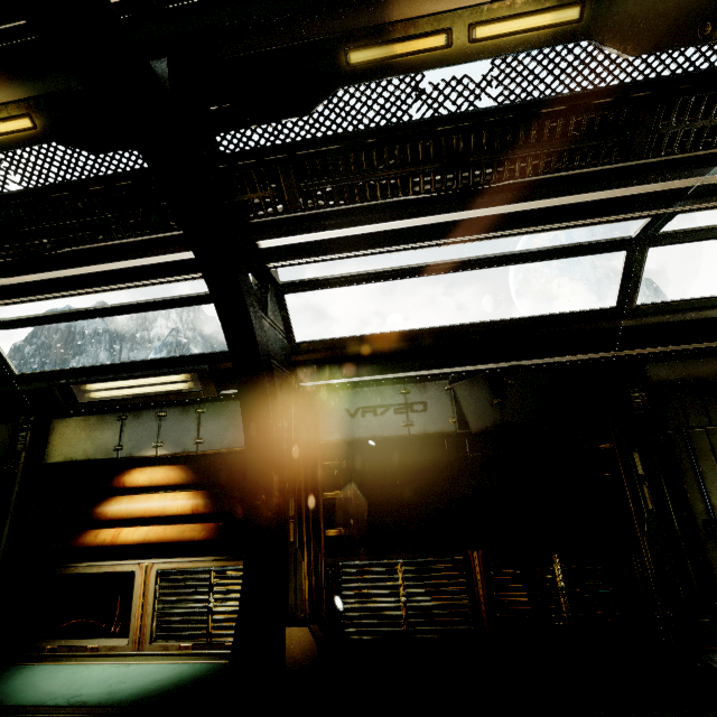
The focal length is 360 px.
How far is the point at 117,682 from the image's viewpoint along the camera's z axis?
331cm

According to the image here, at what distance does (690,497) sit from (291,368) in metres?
4.28

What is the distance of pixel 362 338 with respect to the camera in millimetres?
4016

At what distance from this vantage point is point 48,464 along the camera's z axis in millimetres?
4551

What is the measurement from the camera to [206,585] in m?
4.02

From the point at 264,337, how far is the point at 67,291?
2.16 metres

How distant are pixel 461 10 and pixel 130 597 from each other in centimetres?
609

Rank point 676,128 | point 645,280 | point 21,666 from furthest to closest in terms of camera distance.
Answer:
point 645,280
point 21,666
point 676,128

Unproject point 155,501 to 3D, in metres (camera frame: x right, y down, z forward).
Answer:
(-2.45, 1.72, 4.31)

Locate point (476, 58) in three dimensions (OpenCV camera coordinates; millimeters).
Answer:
(733, -1860, 2225)

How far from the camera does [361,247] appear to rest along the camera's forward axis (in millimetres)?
3188

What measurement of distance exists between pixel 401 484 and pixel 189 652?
2793 mm

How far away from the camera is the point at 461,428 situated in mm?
4156

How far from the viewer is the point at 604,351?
3.94m

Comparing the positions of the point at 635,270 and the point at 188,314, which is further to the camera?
the point at 188,314

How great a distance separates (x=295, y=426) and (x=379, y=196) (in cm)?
241

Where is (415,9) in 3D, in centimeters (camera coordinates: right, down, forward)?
(33, -203, 209)

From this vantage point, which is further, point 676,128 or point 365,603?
point 365,603

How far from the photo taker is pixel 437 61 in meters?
2.24

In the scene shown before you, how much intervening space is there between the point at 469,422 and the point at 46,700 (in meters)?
4.62

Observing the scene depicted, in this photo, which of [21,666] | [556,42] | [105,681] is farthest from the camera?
[21,666]

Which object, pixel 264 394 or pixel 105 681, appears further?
pixel 105 681

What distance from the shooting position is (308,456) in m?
3.93
